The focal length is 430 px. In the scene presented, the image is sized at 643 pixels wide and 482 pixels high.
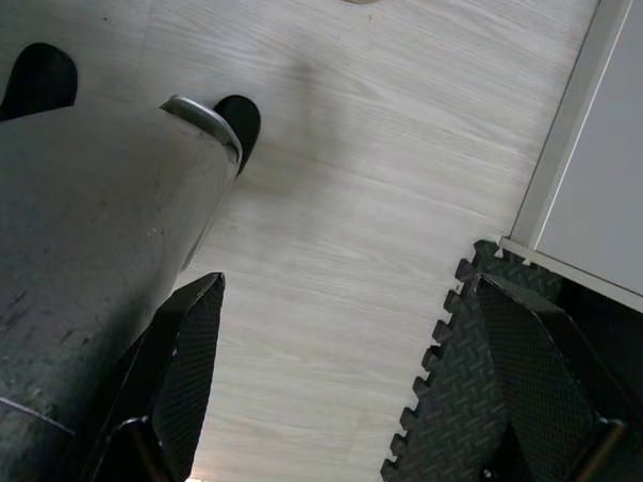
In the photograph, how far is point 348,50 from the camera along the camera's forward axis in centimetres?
55.3

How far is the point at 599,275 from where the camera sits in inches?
19.35

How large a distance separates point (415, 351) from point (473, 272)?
15.4cm

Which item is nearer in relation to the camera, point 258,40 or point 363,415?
point 258,40

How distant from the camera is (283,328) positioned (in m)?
0.647

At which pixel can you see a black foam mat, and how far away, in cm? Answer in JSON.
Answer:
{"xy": [454, 385], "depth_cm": 71.1}

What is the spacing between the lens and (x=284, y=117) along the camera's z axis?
566 mm

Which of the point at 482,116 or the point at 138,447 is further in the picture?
the point at 482,116

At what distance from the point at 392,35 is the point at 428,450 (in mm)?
654

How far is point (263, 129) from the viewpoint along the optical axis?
1.869 ft

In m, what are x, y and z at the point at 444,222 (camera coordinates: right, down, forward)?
(0.183, -0.027, 0.642)

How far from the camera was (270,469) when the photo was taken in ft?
2.343

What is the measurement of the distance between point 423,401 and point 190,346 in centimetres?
70.5

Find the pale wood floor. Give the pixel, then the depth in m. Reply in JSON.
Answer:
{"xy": [328, 226], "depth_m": 0.617}

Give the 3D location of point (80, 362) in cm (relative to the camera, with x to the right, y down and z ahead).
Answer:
(-4.4, 2.2, 7.8)

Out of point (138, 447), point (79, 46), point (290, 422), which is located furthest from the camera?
point (290, 422)

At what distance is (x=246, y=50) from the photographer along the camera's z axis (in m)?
0.530

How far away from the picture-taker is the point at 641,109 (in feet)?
1.597

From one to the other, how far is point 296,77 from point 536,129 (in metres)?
0.355
